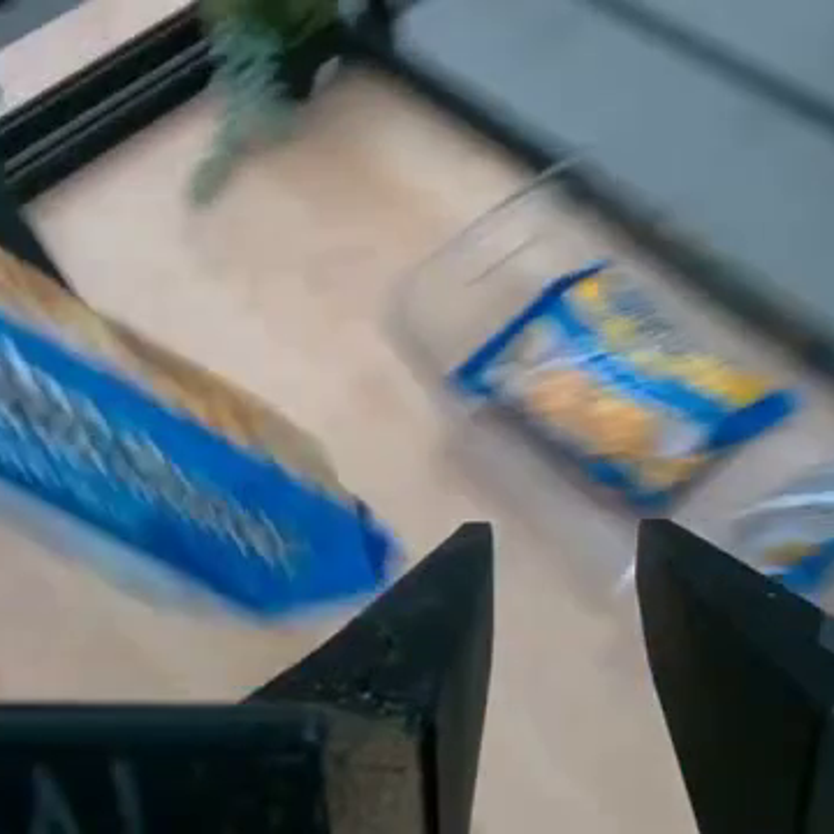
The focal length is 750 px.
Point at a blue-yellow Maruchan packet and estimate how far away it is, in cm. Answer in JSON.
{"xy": [617, 390], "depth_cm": 39.2}
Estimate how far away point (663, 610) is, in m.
0.09
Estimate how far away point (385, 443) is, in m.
0.43
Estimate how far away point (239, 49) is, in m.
0.52
